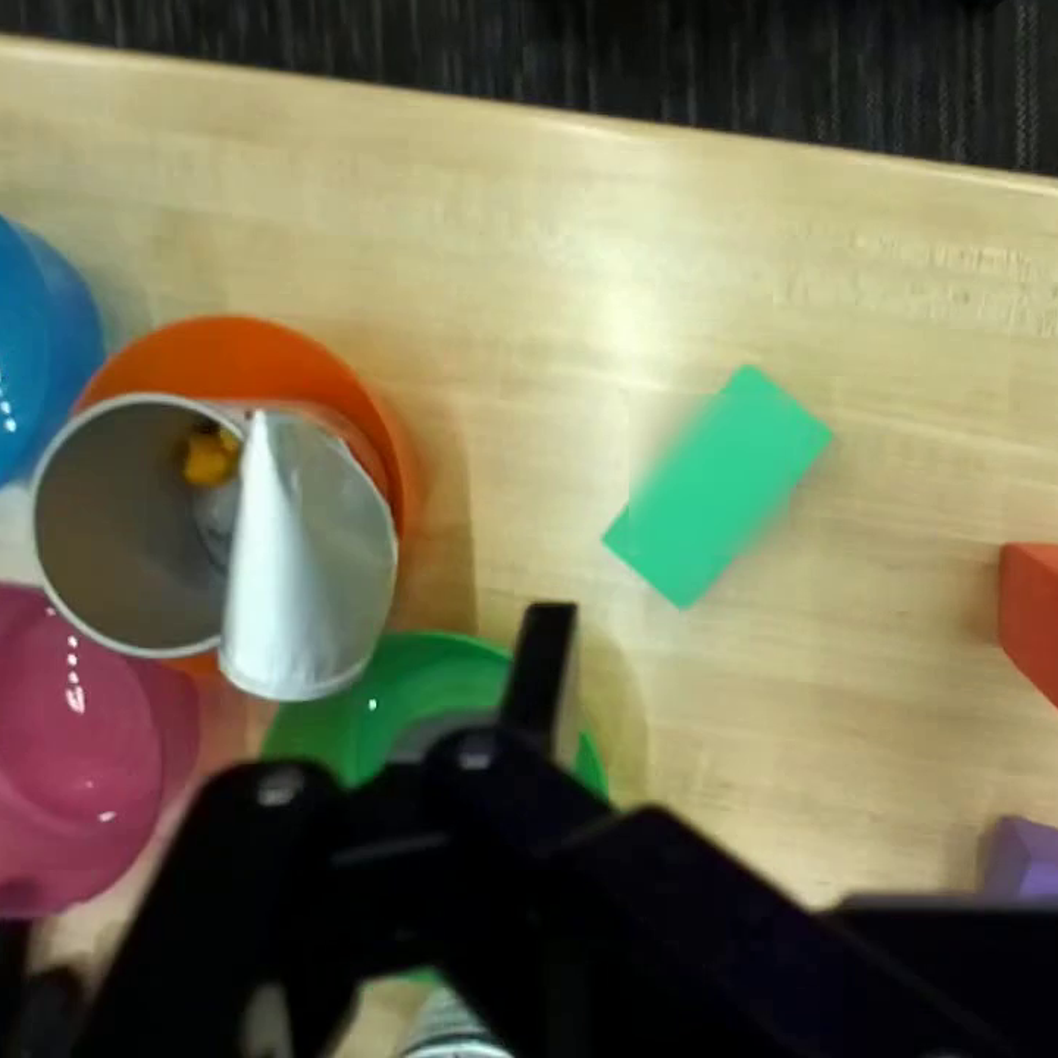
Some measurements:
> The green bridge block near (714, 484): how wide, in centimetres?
About 3.9 cm
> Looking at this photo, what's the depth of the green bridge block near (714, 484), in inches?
About 13.2 in
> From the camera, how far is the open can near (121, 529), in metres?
About 0.345 m
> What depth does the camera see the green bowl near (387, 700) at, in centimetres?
About 39.1 cm
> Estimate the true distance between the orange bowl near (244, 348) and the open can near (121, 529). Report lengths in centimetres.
About 7.0 cm
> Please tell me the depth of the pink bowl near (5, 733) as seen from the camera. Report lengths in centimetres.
About 41.3 cm
